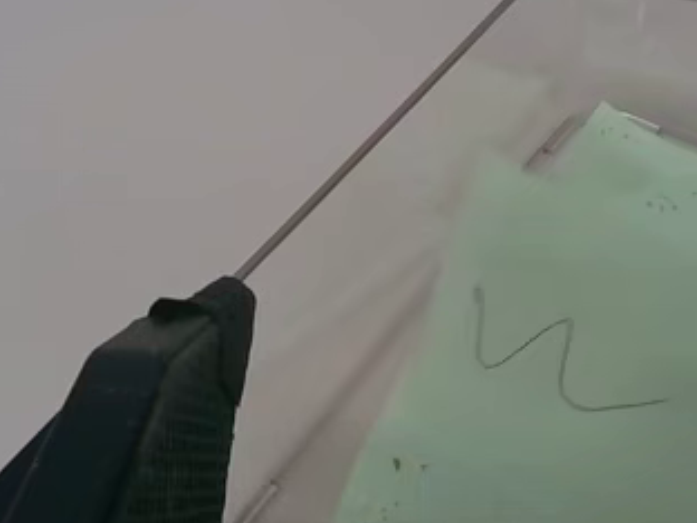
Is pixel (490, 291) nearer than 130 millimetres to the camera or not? no
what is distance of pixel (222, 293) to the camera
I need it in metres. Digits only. 0.103
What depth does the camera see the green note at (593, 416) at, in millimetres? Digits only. 170
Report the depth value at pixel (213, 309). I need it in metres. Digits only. 0.095
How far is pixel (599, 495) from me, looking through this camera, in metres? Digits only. 0.161
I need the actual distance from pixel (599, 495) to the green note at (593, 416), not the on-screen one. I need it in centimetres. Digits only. 1.6
